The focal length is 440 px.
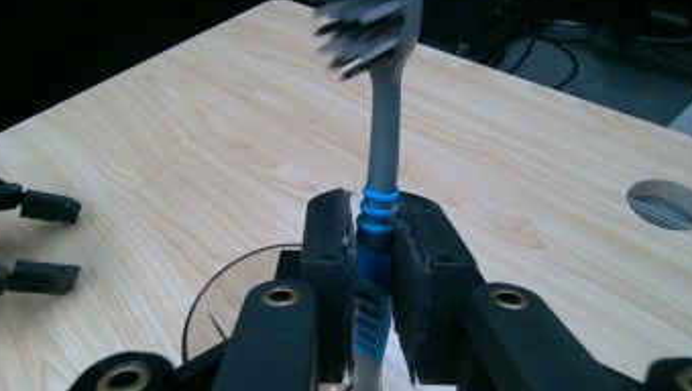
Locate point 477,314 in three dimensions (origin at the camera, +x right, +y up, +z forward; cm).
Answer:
(2.1, -1.9, 7.1)

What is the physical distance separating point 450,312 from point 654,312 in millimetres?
251

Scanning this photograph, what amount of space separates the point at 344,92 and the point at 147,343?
0.30 meters

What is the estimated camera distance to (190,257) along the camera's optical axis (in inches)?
12.75

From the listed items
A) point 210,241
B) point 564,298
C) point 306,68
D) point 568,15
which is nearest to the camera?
point 564,298

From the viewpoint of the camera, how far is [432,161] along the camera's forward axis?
37.2cm

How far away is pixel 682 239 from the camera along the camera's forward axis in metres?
0.30

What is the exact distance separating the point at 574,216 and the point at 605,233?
0.86 inches

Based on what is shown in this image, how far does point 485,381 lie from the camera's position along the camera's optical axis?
6.9 centimetres

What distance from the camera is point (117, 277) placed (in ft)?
1.04

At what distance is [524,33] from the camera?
70.03 inches

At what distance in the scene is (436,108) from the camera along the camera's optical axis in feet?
1.39

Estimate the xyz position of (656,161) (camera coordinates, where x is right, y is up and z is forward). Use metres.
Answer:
(0.239, 0.026, 0.348)

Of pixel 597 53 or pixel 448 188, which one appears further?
pixel 597 53

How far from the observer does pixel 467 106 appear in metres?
0.42

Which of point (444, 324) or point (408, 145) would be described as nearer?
point (444, 324)

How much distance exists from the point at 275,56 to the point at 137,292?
12.83 inches

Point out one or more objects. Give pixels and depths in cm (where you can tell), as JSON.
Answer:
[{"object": "toothbrush", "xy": [381, 143], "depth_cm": 9.3}, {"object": "glass mug", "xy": [239, 306]}]
